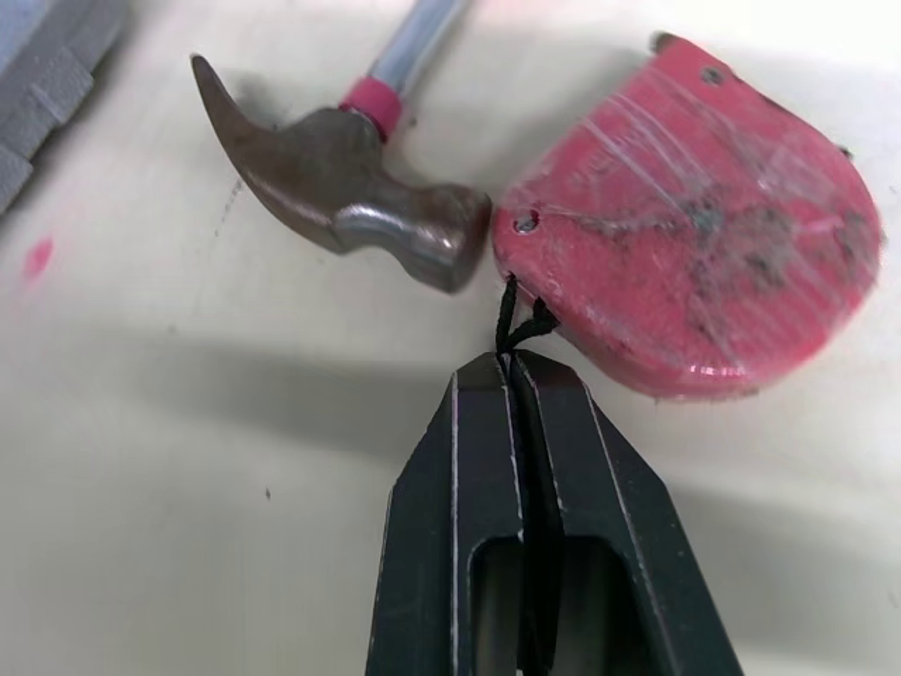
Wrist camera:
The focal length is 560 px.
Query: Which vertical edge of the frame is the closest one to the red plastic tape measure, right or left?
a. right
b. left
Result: a.
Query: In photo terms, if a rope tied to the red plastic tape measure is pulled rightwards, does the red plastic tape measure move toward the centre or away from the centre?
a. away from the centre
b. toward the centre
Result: a.
